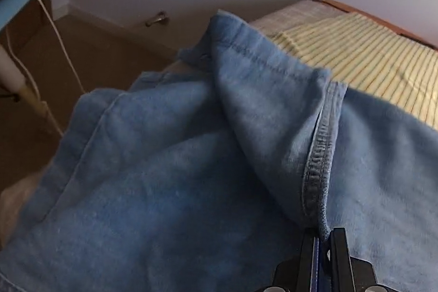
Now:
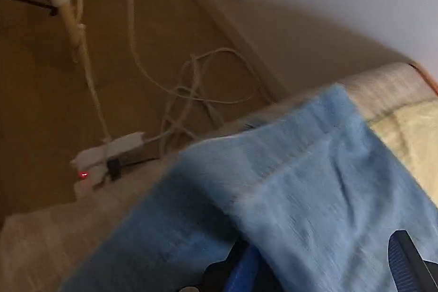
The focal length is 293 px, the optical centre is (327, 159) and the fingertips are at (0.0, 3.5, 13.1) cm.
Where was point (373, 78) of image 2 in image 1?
[263, 19]
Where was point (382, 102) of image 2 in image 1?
[269, 30]
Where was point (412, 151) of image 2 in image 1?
[302, 53]
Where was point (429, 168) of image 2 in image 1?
[328, 63]
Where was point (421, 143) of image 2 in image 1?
[315, 47]
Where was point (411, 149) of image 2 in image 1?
[301, 52]
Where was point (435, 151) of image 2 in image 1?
[337, 49]
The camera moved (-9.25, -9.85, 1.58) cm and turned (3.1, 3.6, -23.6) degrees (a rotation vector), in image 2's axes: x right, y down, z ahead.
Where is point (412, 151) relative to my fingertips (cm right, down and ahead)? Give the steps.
Match in image 1: (302, 53)
Lens distortion: small
Without the rotation = (302, 53) rotated by (-3.1, -3.6, 23.6) degrees = (325, 65)
Disparity in x = 325 - 412 = -87 px
Pixels from centre = 325 - 327 = -2 px
Depth = (focal length * move right - pixels from centre * move ahead) / disparity = (293 * (-9.25) - (-2) * 1.58) / (-87) = (-2710.25 - (-3.16)) / (-87) = -2707.09 / (-87) = 31.1 cm
Right of the camera ~ 9.3 cm
Down from the camera ~ -0.8 cm
Offset = (right, down, depth) - fingertips = (9.3, -0.8, 31.1) - (0.0, 3.5, 13.1) = (9.3, -4.3, 18.0) cm
Would the fingertips close on that exact spot? no
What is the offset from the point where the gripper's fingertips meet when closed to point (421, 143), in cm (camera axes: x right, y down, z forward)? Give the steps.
Match in image 1: (315, 47)
Lens distortion: small
Without the rotation = (315, 47) rotated by (-3.1, -3.6, 23.6) degrees = (339, 65)
Disparity in x = 339 - 421 = -82 px
Pixels from centre = 339 - 327 = 12 px
Depth = (focal length * move right - pixels from centre * move ahead) / disparity = (293 * (-9.25) - 12 * 1.58) / (-82) = (-2710.25 - 18.96) / (-82) = -2729.21 / (-82) = 33.3 cm
Right of the camera ~ 11.0 cm
Down from the camera ~ -1.8 cm
Offset = (right, down, depth) - fingertips = (11.0, -1.8, 33.3) - (0.0, 3.5, 13.1) = (11.0, -5.3, 20.2) cm
Would the fingertips close on that exact spot? no
